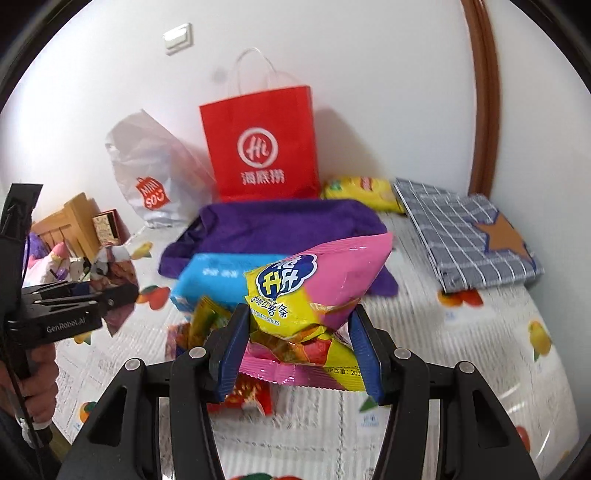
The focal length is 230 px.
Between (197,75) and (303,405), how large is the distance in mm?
706

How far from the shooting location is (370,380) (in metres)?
0.072

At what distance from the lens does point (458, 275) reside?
0.873 ft

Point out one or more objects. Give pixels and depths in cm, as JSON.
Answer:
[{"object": "yellow chip bag", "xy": [362, 192], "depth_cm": 47.1}]

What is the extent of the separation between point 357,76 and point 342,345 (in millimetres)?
557

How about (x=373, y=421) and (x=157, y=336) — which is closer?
(x=373, y=421)

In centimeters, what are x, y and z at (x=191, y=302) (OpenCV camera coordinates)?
(-13.0, 6.1, 24.5)

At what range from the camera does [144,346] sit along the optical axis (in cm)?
24.2

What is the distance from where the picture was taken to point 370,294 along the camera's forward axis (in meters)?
0.295

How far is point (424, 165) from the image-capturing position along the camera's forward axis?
0.507 meters

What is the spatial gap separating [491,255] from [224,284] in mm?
419

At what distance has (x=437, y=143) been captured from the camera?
0.467 m

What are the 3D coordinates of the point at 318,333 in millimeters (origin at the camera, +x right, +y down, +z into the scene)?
(8, 36, 96)

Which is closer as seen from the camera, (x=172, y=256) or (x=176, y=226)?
(x=172, y=256)

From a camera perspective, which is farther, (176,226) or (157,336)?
(176,226)

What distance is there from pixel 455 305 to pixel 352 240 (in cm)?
24.5

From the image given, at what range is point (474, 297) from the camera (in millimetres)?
256

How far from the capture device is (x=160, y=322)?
0.278 metres
